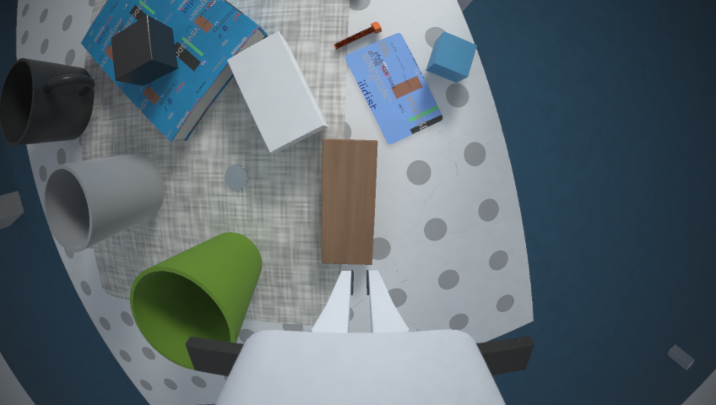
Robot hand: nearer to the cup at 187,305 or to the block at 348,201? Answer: It's the block that's closer.
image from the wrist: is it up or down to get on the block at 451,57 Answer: Shift up.
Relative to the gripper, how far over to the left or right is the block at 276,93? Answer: 0.06 m left to line up with the block at 276,93.
